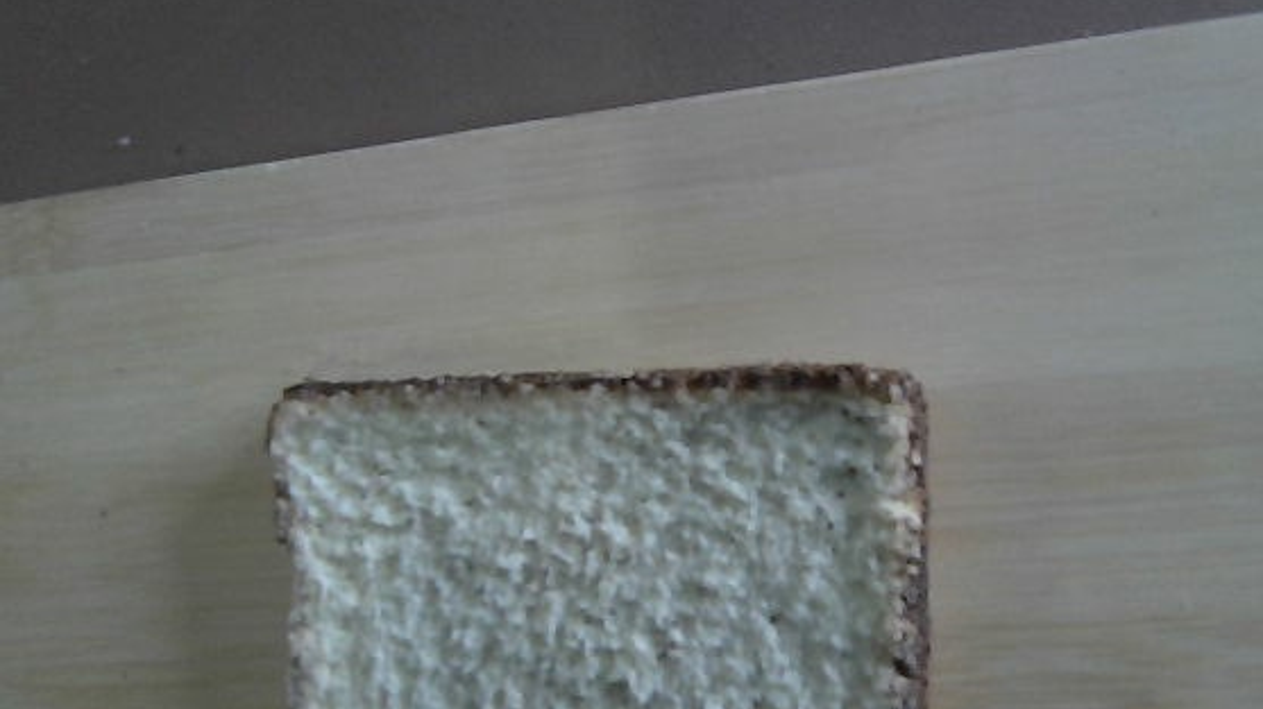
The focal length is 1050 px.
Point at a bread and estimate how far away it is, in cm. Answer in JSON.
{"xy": [606, 633], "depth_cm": 17.6}
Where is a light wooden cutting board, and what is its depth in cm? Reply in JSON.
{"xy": [1150, 254], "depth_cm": 16.8}
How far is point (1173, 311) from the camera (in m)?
0.167
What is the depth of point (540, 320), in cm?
18.8
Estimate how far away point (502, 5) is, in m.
0.204
